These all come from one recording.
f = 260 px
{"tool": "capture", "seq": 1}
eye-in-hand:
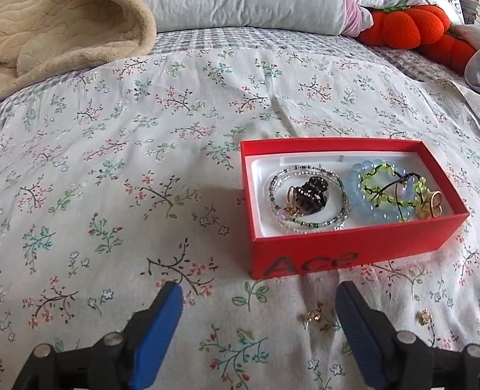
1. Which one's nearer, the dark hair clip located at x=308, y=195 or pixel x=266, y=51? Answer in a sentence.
Comparing the dark hair clip located at x=308, y=195 with pixel x=266, y=51, the nearer to the camera is the dark hair clip located at x=308, y=195.
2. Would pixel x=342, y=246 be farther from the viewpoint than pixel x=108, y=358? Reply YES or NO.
YES
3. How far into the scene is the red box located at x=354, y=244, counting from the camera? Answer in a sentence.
The red box located at x=354, y=244 appears at a camera distance of 16 centimeters.
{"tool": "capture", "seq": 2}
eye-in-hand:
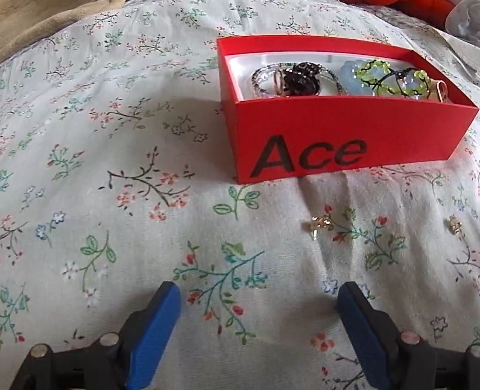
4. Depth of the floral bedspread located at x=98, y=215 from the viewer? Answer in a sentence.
The z-distance from the camera to the floral bedspread located at x=98, y=215 is 13 centimeters.
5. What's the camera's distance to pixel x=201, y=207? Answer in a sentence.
Relative to the camera, pixel x=201, y=207 sits at a depth of 14 centimeters.
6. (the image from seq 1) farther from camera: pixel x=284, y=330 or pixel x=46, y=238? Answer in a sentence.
Given pixel x=284, y=330 and pixel x=46, y=238, the farther one from the lens is pixel x=46, y=238.
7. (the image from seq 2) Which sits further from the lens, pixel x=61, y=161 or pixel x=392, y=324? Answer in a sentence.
For pixel x=392, y=324 versus pixel x=61, y=161, the deeper object is pixel x=61, y=161.
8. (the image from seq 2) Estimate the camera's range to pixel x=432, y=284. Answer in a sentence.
From where the picture was taken, pixel x=432, y=284 is about 11 centimeters away.
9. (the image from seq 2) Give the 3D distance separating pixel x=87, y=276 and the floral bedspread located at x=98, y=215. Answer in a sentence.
Pixel x=87, y=276 and the floral bedspread located at x=98, y=215 are 3 centimeters apart.
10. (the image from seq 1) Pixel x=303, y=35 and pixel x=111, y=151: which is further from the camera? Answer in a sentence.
As for pixel x=303, y=35 and pixel x=111, y=151, the farther away is pixel x=303, y=35.
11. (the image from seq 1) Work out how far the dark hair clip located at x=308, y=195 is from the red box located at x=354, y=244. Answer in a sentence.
A string stretched from the dark hair clip located at x=308, y=195 to the red box located at x=354, y=244 would measure 5 centimeters.
